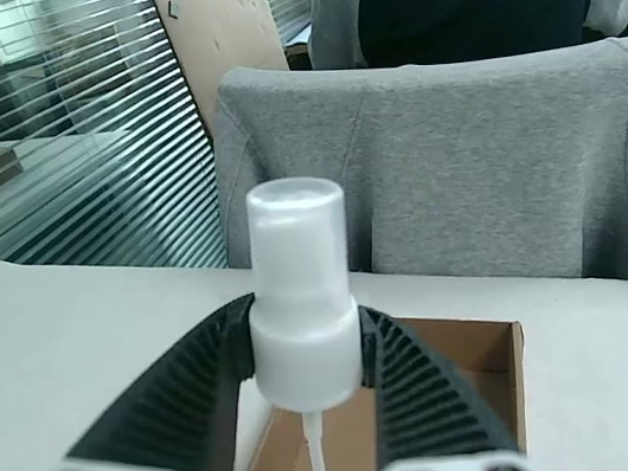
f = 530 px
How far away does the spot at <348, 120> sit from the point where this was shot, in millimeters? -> About 488 mm
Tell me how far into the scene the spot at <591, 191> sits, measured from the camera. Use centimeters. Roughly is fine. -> About 48 cm
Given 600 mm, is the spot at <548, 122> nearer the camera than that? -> Yes
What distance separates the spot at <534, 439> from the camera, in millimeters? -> About 345 mm
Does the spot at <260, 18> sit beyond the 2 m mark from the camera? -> No
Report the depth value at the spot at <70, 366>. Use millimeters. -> About 505 mm
